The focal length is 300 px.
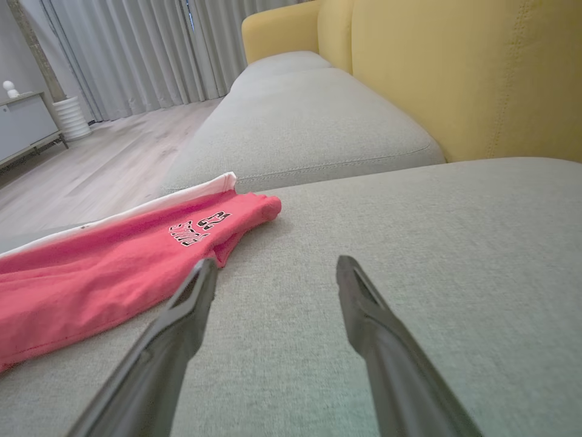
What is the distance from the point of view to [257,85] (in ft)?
3.930

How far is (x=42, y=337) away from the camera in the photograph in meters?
0.185

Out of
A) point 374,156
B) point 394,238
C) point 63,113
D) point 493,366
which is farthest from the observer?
point 63,113

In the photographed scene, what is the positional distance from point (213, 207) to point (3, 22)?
3.548 m

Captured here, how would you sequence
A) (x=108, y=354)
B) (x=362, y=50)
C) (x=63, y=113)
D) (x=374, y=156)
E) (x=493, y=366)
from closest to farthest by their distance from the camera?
1. (x=493, y=366)
2. (x=108, y=354)
3. (x=374, y=156)
4. (x=362, y=50)
5. (x=63, y=113)

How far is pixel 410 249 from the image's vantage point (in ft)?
0.794

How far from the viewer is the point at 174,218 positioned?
0.324m

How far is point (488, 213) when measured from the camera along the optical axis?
0.904 feet

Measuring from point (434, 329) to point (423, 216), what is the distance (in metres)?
0.130

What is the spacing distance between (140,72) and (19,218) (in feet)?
7.922

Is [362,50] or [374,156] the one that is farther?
[362,50]

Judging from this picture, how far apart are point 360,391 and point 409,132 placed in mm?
534

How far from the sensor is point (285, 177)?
543 mm

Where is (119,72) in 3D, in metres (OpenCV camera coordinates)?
(-1.850, -1.578, 3.212)

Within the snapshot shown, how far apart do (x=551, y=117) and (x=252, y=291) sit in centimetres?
51.4

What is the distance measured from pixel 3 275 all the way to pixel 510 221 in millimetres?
426

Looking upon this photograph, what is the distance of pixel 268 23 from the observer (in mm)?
2380

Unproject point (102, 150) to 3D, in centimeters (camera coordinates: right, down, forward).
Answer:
(-147.6, -53.6, 228.3)

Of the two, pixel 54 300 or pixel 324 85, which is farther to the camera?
pixel 324 85

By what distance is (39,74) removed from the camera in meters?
2.700

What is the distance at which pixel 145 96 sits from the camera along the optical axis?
334.8 cm

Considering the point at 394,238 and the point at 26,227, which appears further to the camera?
the point at 26,227

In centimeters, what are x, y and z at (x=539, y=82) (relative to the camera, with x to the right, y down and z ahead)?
(34.4, -18.8, 43.7)
